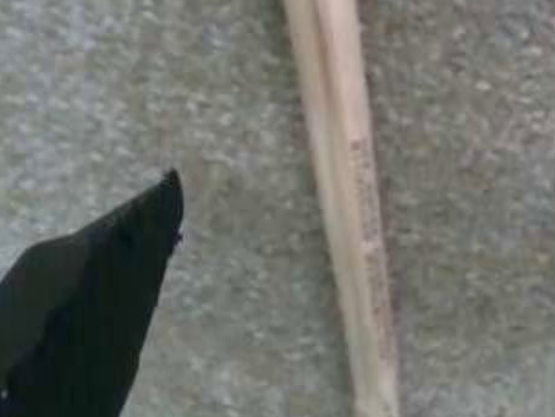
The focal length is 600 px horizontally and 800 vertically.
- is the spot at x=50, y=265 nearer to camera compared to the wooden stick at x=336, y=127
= yep
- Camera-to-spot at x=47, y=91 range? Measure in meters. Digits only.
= 0.171
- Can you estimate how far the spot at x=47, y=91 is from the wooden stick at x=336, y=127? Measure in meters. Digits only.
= 0.083
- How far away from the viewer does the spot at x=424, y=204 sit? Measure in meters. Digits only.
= 0.142
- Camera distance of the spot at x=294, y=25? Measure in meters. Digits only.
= 0.132
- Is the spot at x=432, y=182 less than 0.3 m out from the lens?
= yep
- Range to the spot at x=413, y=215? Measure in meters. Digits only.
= 0.143
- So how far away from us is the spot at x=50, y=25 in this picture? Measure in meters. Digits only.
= 0.164
